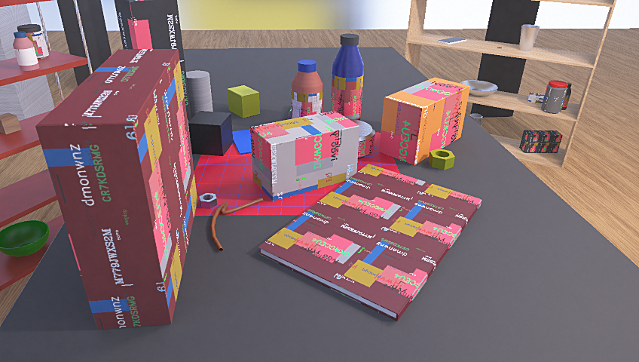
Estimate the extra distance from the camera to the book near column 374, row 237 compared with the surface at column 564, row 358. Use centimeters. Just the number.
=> 12.4
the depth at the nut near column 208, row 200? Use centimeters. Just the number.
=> 55.7
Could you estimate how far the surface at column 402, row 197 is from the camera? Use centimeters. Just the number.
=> 57.5
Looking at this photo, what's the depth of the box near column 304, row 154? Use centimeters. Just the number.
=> 57.0
